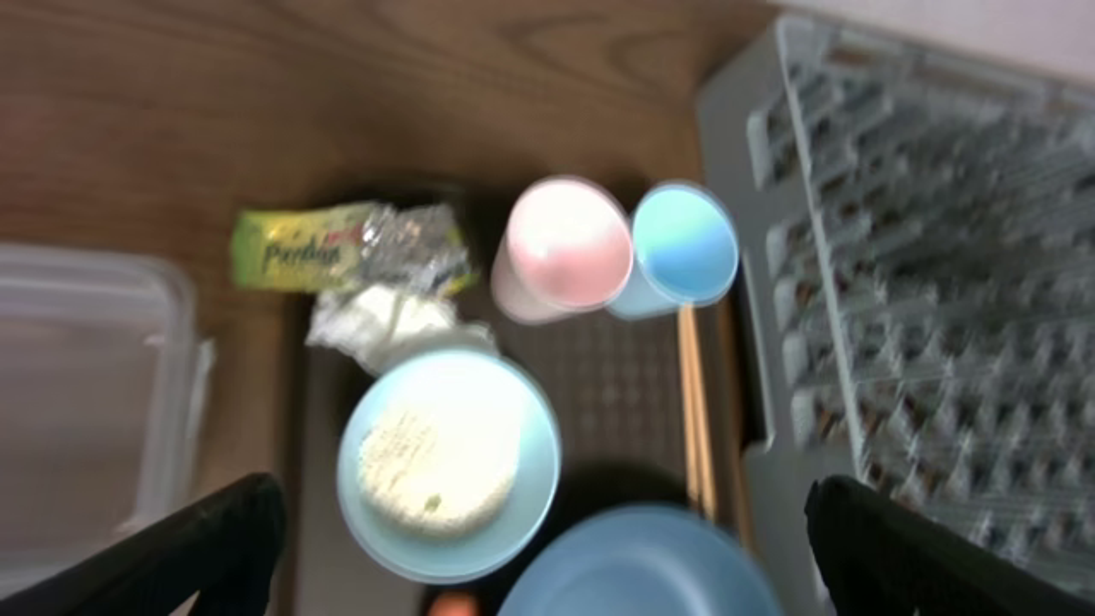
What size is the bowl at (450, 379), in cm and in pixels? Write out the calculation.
Real size ≈ 12.2 cm
Edges: (395, 572), (501, 359)
Size in pixels = √((501 − 395)² + (572 − 359)²) = 238 px
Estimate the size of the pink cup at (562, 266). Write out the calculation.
Real size ≈ 8.2 cm
Edges: (562, 177), (562, 317)
Size in pixels = 317 − 177 = 140 px
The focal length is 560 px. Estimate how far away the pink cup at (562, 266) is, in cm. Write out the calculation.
Depth = focal length × real size ÷ size in pixels = 560 × 8.2 ÷ 140 = 32.8 cm
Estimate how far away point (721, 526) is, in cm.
39.1
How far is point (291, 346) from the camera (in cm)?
33.0
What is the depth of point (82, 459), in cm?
28.3
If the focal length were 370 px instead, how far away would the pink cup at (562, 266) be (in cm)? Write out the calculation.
Depth = focal length × real size ÷ size in pixels = 370 × 8.2 ÷ 140 = 21.7 cm
